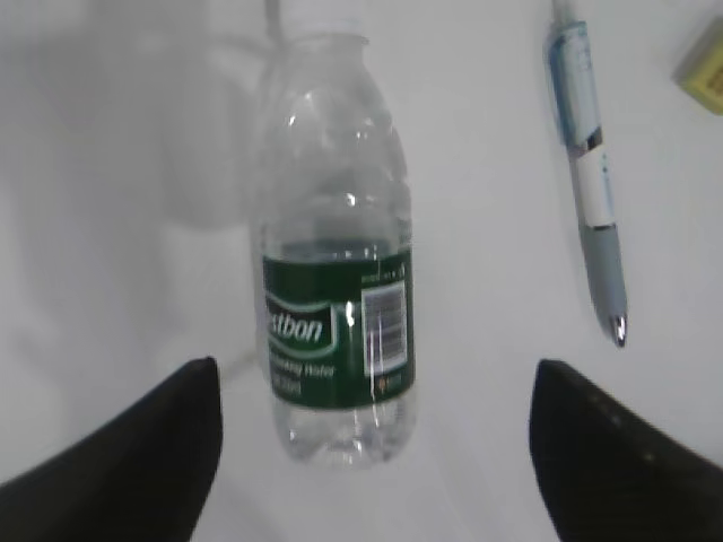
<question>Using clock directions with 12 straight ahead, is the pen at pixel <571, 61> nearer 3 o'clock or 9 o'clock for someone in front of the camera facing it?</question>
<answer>9 o'clock</answer>
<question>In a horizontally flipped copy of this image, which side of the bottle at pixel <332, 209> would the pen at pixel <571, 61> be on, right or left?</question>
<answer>Left</answer>
